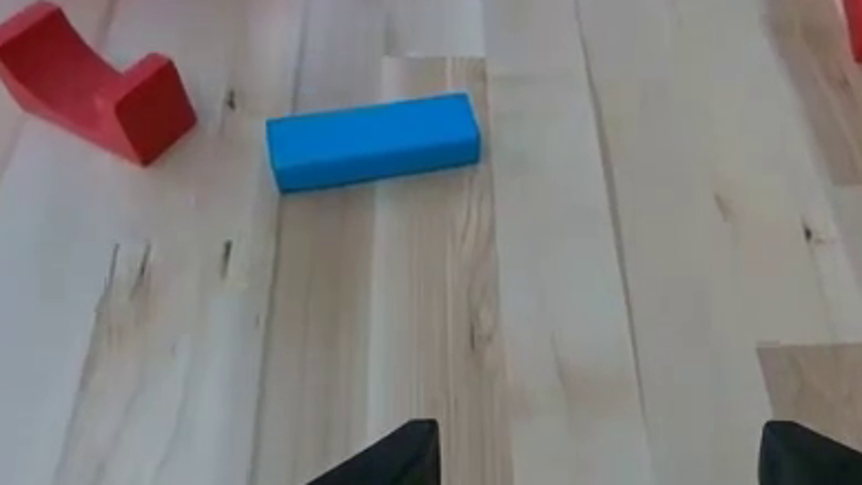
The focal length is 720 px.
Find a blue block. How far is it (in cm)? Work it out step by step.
Pixel: (337, 147)
Endpoints: (270, 158), (478, 126)
Span in the image = sqrt((478 - 270)**2 + (158 - 126)**2) = 210 px
Physical span ~ 7.6 cm
Distance = focal length * physical span / span in the image = 720 * 7.6 / 210 = 26.1 cm
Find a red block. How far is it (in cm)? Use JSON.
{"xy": [125, 109], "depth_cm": 24.4}
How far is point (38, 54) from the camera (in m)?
0.257
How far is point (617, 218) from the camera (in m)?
0.273
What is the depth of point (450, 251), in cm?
25.8
